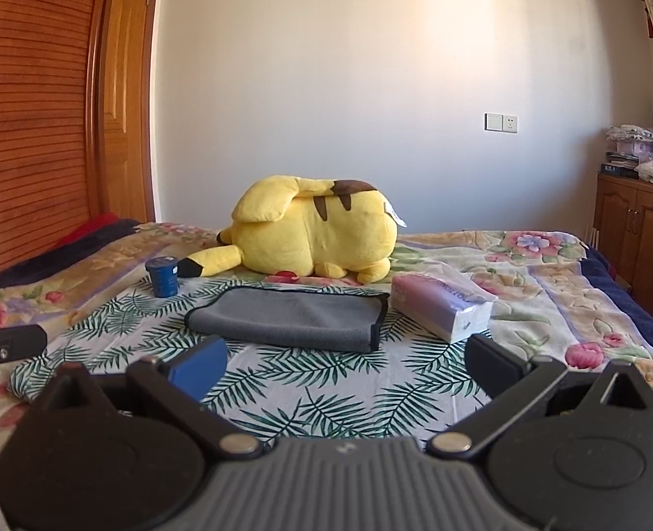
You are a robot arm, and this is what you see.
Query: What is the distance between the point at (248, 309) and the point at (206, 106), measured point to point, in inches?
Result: 60.0 inches
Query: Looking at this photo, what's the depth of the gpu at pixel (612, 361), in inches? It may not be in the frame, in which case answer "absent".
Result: absent
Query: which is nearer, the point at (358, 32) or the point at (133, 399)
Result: The point at (133, 399)
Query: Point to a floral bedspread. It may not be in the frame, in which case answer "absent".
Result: (589, 312)
